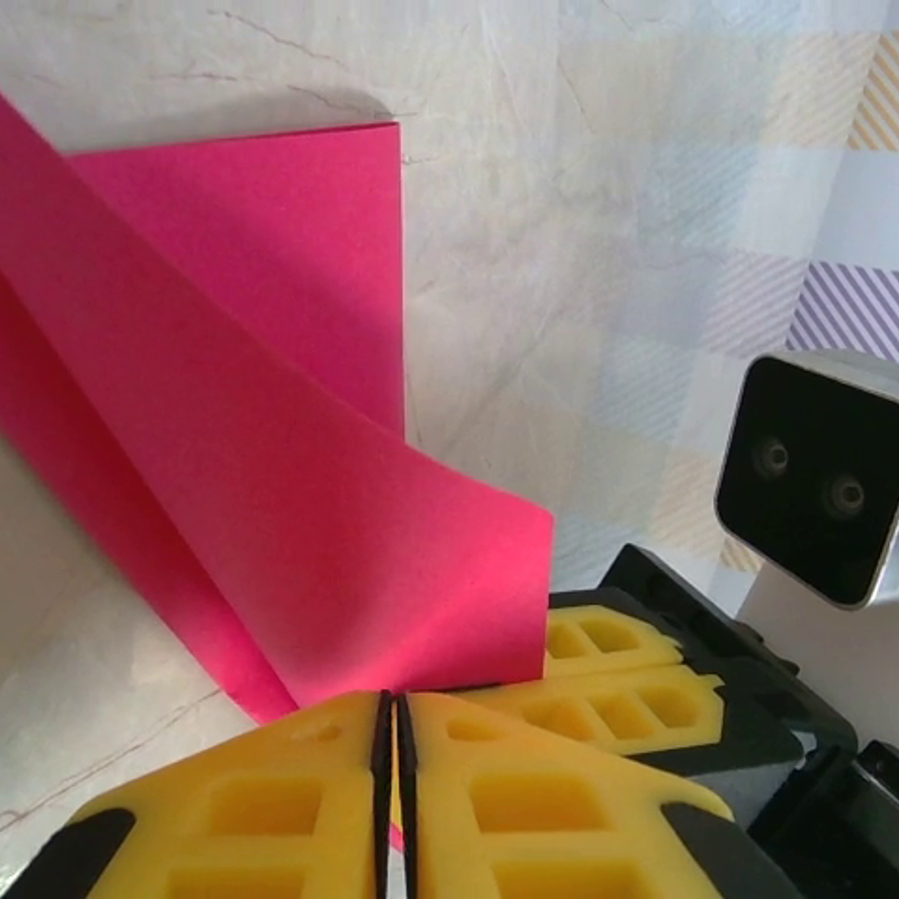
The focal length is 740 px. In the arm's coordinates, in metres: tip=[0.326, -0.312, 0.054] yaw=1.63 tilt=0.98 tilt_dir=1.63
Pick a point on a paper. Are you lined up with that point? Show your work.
Paper: at (171, 319)
Where the gripper would land if lowered vertically: (251, 657)
Gap right in the picture ≈ -0.004 m
Gap up in the picture ≈ 0.049 m
Picture right, in the arm's axes = (cos(yaw), sin(yaw)) = (cos(1.63), sin(1.63)) = (-0.059, 0.998)
Picture up, in the arm's axes = (-sin(yaw), cos(yaw)) = (-0.998, -0.059)
Move = gap right × picture right + gap up × picture up = -0.004 × (-0.059, 0.998) + 0.049 × (-0.998, -0.059) = (-0.049, -0.007) m
Goal = tip + move = (0.326, -0.312) + (-0.049, -0.007) = (0.277, -0.319) m
Distance to move = √((-0.049)² + (-0.007)²) = 0.049 m
Lined up (within 0.02 m)? 0.049 ≥ 0.02, so no
